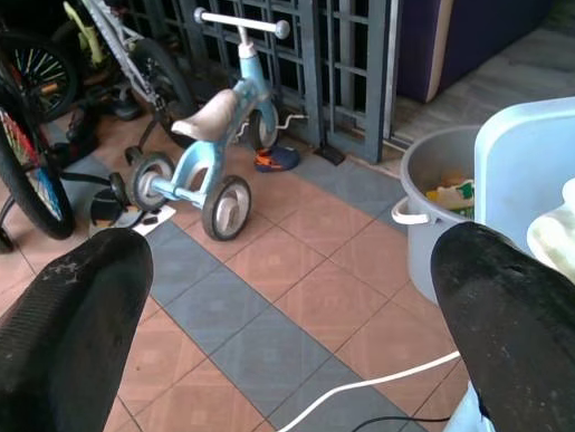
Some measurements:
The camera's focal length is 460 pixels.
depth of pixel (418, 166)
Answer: The camera is 97.8 cm from pixel (418, 166).
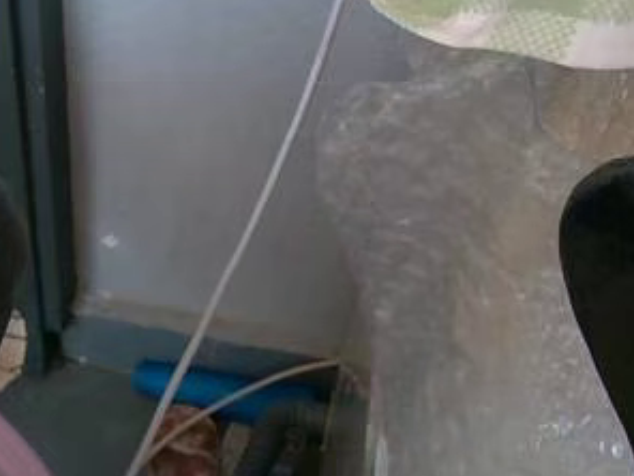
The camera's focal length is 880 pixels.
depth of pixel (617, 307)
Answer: The camera is 9.4 cm from pixel (617, 307).
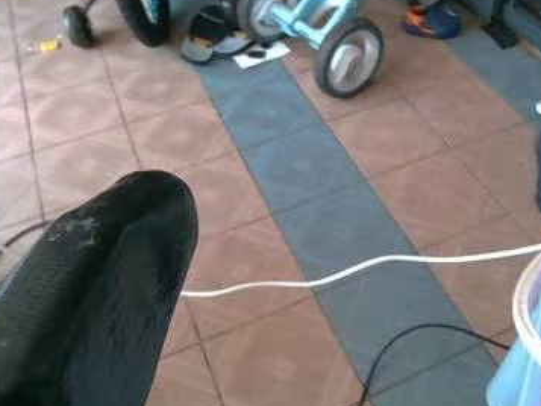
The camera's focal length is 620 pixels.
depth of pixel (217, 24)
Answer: The camera is 152.0 cm from pixel (217, 24).
